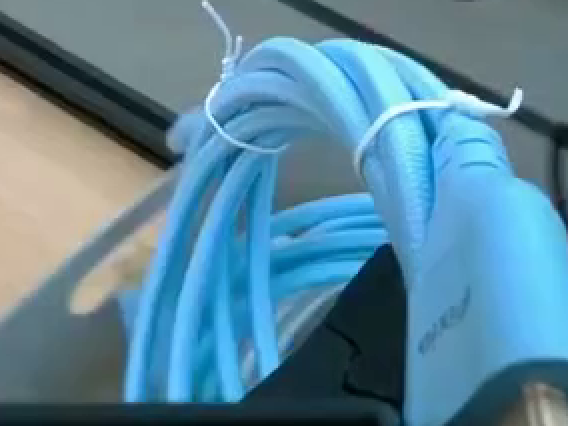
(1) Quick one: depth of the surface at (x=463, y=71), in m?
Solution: 1.644 meters.
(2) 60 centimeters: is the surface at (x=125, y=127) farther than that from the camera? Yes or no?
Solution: No.
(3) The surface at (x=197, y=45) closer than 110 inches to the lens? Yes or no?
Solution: Yes.
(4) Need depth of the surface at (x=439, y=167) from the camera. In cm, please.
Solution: 9.1 centimeters.
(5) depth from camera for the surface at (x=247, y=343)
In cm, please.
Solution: 17.6 centimeters.
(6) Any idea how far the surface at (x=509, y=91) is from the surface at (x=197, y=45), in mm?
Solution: 813 millimeters.
